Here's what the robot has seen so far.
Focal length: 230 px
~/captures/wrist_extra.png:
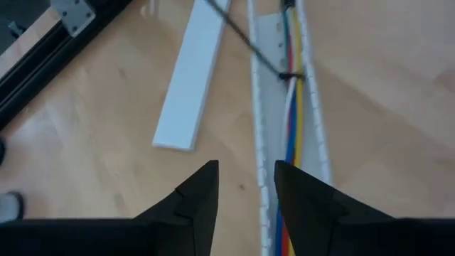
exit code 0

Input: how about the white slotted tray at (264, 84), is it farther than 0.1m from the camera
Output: Yes
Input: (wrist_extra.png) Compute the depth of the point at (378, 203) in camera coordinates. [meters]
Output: 0.182m
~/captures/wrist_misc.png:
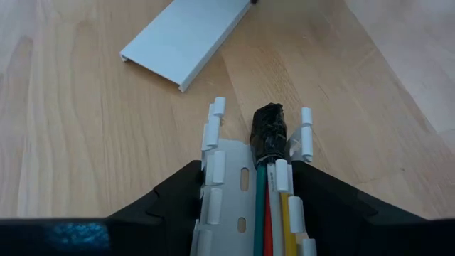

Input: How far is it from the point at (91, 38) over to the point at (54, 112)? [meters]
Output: 0.059m
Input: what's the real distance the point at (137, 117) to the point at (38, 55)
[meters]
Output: 0.081m
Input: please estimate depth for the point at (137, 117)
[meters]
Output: 0.136m
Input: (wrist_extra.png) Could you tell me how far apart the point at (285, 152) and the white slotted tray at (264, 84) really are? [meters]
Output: 0.078m
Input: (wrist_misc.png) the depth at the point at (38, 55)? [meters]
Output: 0.148m
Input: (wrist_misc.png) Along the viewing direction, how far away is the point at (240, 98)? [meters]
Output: 0.148m
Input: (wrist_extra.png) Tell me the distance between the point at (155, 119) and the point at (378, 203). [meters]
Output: 0.243m
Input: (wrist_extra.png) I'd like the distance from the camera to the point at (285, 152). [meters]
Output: 0.219m
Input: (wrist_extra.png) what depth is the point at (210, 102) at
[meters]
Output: 0.266m
